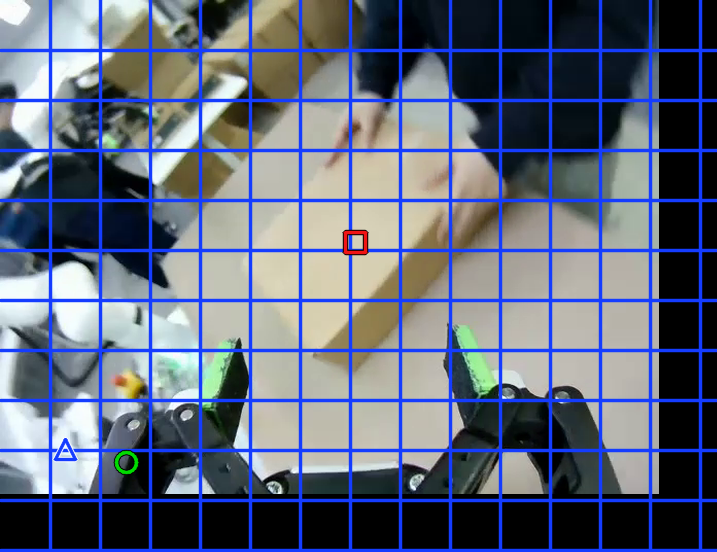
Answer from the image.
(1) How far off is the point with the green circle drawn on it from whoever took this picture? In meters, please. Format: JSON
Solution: {"answer_m": 0.077}
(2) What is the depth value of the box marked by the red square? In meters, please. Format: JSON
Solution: {"answer_m": 0.521}
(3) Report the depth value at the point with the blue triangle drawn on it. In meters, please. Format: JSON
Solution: {"answer_m": 0.831}
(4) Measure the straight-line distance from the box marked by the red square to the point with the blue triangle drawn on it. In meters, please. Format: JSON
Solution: {"answer_m": 1.089}
